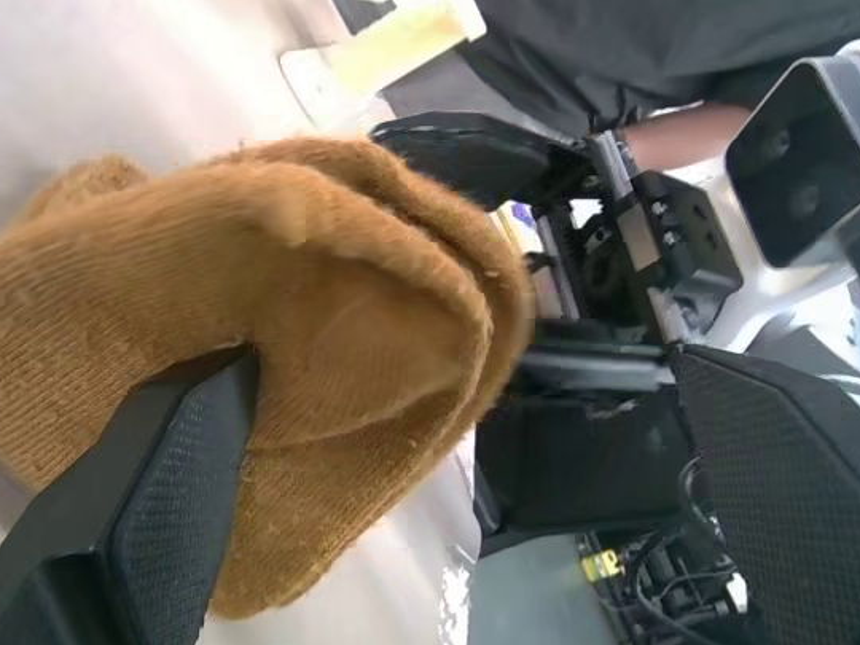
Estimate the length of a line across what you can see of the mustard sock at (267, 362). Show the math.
True span: about 9.5 cm
Edge pixels: (71, 170), (404, 497)
Span in the image = sqrt((404 - 71)^2 + (497 - 170)^2) = 467 px
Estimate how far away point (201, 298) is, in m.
0.097
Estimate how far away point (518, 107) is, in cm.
78.1
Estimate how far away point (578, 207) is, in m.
0.195
